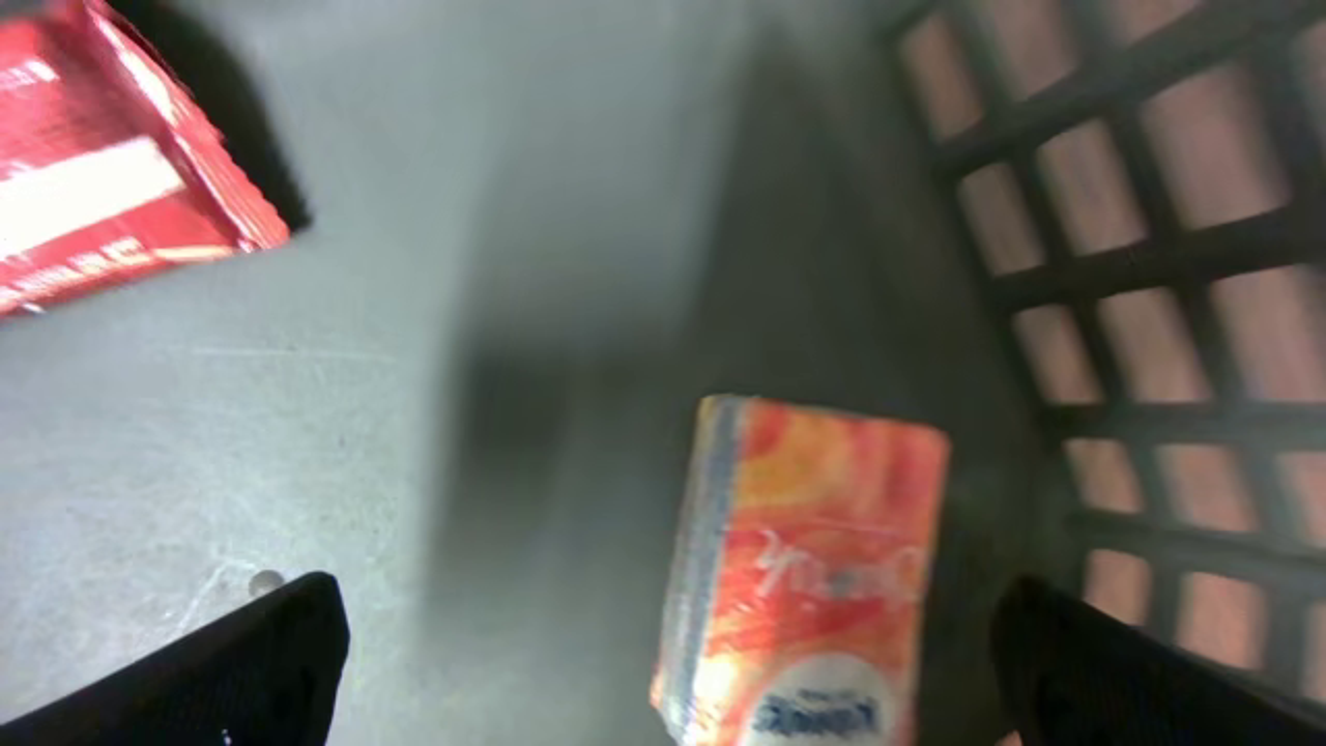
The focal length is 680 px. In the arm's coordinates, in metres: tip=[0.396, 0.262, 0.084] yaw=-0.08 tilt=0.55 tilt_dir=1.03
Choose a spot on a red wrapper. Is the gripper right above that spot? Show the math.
Red wrapper: at (131, 199)
Spot straight below the gripper: (594, 527)
Offset right in the picture: about -0.088 m
Offset up in the picture: about 0.064 m
Picture right, in the arm's axes = (cos(yaw), sin(yaw)) = (cos(-0.08), sin(-0.08)) = (0.997, -0.080)
Picture up, in the arm's axes = (-sin(yaw), cos(yaw)) = (0.080, 0.997)
Move = offset right * picture right + offset up * picture up = -0.088 * (0.997, -0.080) + 0.064 * (0.080, 0.997) = (-0.083, 0.071) m
Goal = tip + move = (0.396, 0.262) + (-0.083, 0.071) = (0.313, 0.333) m
Distance to move = sqrt((-0.083)^2 + 0.071^2) = 0.109 m
Lined up (within 0.02 m)? 0.109 >= 0.02, so no
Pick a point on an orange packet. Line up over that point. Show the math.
Orange packet: at (790, 655)
Spot straight below the gripper: (594, 527)
Offset right in the picture: about 0.036 m
Offset up in the picture: about -0.022 m
Picture right, in the arm's axes = (cos(yaw), sin(yaw)) = (cos(-0.08), sin(-0.08)) = (0.997, -0.080)
Picture up, in the arm's axes = (-sin(yaw), cos(yaw)) = (0.080, 0.997)
Move = offset right * picture right + offset up * picture up = 0.036 * (0.997, -0.080) + (-0.022) * (0.080, 0.997) = (0.034, -0.025) m
Goal = tip + move = (0.396, 0.262) + (0.034, -0.025) = (0.430, 0.237) m
Distance to move = sqrt(0.034^2 + (-0.025)^2) = 0.042 m
Lined up to begin with (within 0.02 m)? 0.042 >= 0.02, so no
